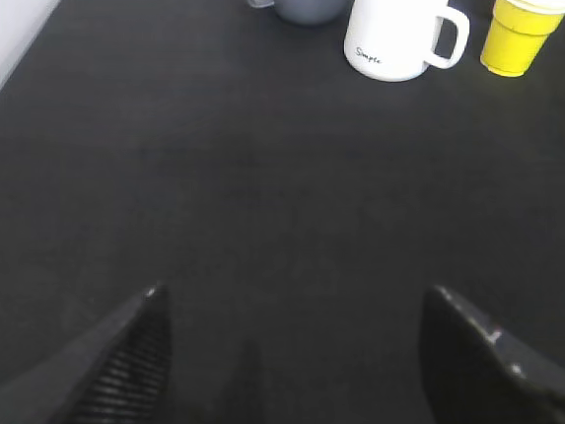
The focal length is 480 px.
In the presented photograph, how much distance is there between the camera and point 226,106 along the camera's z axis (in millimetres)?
423

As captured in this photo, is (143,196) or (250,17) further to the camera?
(250,17)

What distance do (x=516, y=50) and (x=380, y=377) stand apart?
12.98 inches

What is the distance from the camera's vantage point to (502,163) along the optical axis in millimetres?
400

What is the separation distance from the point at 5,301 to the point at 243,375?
15.2 centimetres

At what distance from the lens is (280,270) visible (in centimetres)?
33.0

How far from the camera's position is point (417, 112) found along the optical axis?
432mm

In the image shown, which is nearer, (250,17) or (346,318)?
(346,318)

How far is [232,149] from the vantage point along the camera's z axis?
39.4 centimetres

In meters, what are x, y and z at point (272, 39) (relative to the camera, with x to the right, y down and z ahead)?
(-0.010, -0.176, 0.489)

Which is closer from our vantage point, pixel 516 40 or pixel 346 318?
pixel 346 318

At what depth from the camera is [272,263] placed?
33.3 cm

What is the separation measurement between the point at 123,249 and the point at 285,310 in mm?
116

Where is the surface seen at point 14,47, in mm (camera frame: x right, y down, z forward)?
(-270, -165, 486)

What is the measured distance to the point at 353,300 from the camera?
0.322 meters

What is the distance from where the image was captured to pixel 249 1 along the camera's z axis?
523 mm

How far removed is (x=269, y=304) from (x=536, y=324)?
0.566 ft

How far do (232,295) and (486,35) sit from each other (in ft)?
1.295

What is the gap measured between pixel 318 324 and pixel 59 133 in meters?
0.256

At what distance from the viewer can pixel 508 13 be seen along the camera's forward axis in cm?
42.3

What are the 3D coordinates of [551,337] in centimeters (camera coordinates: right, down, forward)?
(17.1, 7.9, 31.4)
